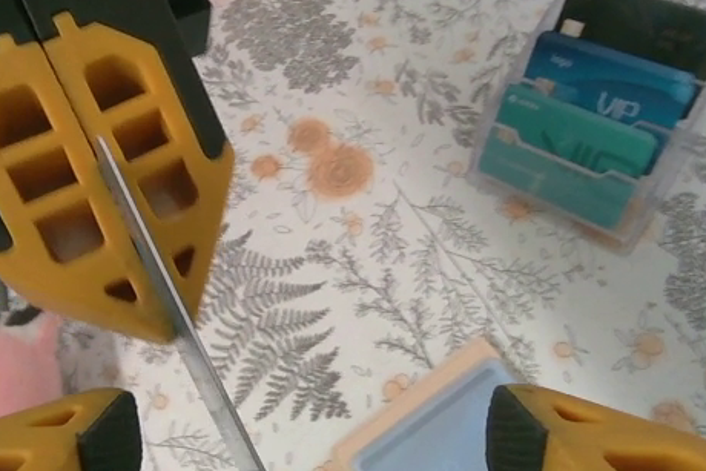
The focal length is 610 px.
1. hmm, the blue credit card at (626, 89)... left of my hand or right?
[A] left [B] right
B
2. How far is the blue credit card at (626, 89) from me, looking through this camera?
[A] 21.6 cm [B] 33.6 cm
B
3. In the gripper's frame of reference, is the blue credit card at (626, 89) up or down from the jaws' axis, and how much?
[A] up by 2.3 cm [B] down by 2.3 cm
B
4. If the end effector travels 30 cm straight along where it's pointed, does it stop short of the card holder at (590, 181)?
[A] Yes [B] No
B
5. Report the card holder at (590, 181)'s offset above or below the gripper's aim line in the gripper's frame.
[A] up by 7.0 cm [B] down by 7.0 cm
B
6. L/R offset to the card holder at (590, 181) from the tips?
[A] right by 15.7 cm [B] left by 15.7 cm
A
